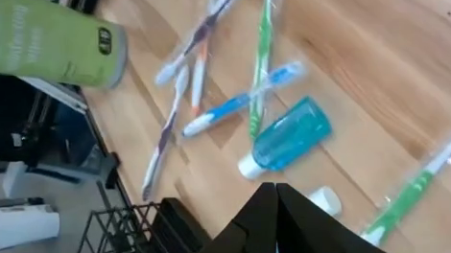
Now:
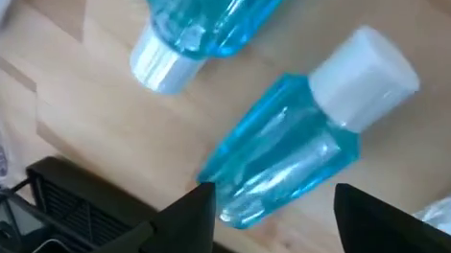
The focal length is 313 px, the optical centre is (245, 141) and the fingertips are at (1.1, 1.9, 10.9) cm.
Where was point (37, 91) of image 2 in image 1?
[188, 164]
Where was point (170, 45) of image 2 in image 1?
[255, 161]
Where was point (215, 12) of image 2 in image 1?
[272, 154]
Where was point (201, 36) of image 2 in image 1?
[267, 161]
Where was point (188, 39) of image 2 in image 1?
[262, 161]
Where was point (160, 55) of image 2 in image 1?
[250, 163]
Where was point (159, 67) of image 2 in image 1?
[248, 167]
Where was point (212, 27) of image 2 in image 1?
[270, 158]
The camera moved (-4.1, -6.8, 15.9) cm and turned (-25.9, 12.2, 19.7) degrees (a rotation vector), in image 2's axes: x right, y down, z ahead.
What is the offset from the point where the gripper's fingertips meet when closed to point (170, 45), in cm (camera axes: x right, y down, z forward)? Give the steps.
Same point in image 1: (255, 161)
Lens distortion: small
Corrected for the turn = (255, 161) rotated by (25.9, -12.2, -19.7) degrees = (167, 22)
Shift in y = 22 - 45 = -23 px
Pixels from centre = 22 - 141 = -119 px
Depth = (focal length * move down - pixels from centre * move ahead) / shift = (313 * (-6.8) - (-119) * 15.9) / (-23) = (-2128.4 - (-1892.1)) / (-23) = -236.3 / (-23) = 10.3 cm
Right of the camera = (x - centre x) * depth / focal length = (170 - 245) * 10.3 / 313 = -2.5 cm
Down from the camera = (y - centre y) * depth / focal length = (45 - 141) * 10.3 / 313 = -3.2 cm
From the fingertips = (right, down, depth) - fingertips = (-2.5, -3.2, 10.3) - (1.1, 1.9, 10.9) = (-3.6, -5.1, -0.6) cm
Would closing now pinch that exact spot? no
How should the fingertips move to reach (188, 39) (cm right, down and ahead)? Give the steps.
Same point in image 1: (262, 161)
Lens distortion: small
Corrected for the turn = (262, 161) rotated by (25.9, -12.2, -19.7) degrees = (174, 19)
Shift in y = 19 - 39 = -20 px
Pixels from centre = 19 - 141 = -122 px
Depth = (focal length * move down - pixels from centre * move ahead) / shift = (313 * (-6.8) - (-122) * 15.9) / (-20) = (-2128.4 - (-1939.8)) / (-20) = -188.6 / (-20) = 9.4 cm
Right of the camera = (x - centre x) * depth / focal length = (188 - 245) * 9.4 / 313 = -1.7 cm
Down from the camera = (y - centre y) * depth / focal length = (39 - 141) * 9.4 / 313 = -3.1 cm
From the fingertips = (right, down, depth) - fingertips = (-1.7, -3.1, 9.4) - (1.1, 1.9, 10.9) = (-2.8, -5.0, -1.5) cm
Would closing now pinch that exact spot? no
